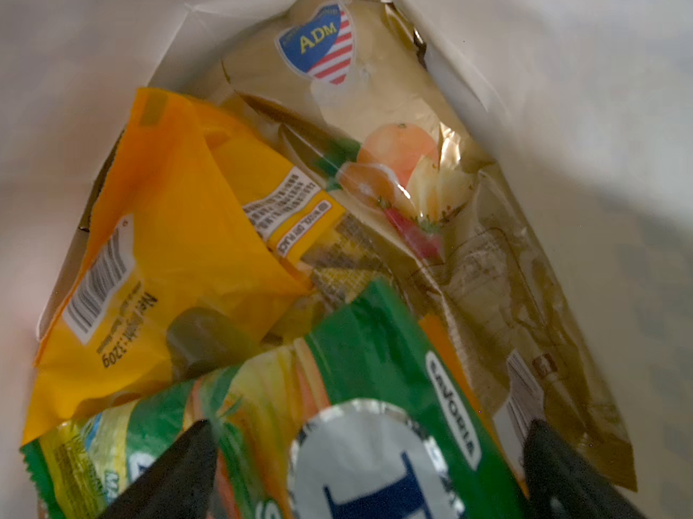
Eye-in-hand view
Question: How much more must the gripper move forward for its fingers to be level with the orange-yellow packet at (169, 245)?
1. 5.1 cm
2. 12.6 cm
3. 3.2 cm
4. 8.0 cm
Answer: 3.

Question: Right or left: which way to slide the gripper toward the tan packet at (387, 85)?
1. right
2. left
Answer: 1.

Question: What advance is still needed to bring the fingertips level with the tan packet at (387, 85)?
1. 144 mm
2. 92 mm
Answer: 2.

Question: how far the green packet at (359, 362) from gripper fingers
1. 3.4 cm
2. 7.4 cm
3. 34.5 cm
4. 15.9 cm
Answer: 1.

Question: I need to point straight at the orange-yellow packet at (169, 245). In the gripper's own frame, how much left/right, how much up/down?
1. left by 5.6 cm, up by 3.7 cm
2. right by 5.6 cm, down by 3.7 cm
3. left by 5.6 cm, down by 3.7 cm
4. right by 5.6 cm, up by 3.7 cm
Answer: 1.

